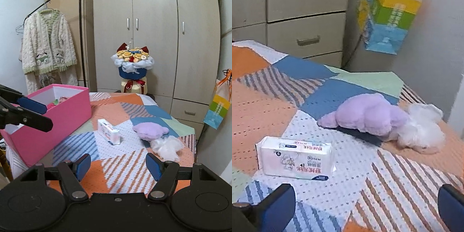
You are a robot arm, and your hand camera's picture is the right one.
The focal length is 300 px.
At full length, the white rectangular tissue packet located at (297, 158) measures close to 8.8 centimetres.
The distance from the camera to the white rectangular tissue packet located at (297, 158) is 32.8 centimetres.
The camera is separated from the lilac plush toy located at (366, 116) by 36.1 centimetres.
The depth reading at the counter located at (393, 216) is 32.1 centimetres.
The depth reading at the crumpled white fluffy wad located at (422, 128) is 39.3 centimetres.
